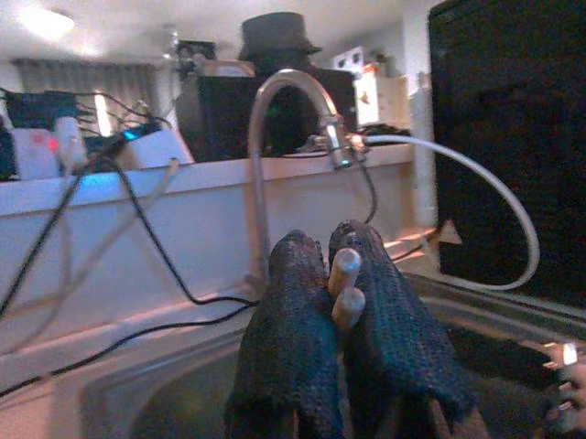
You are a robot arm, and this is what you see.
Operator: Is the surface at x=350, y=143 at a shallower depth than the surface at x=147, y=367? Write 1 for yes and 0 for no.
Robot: 1
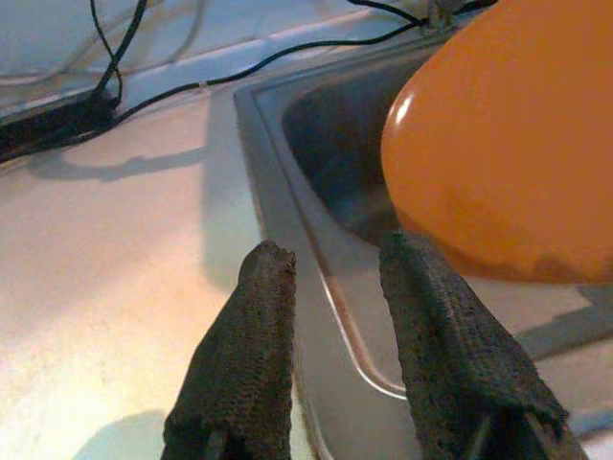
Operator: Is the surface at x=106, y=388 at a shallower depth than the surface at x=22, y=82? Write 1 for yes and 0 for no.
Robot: 1
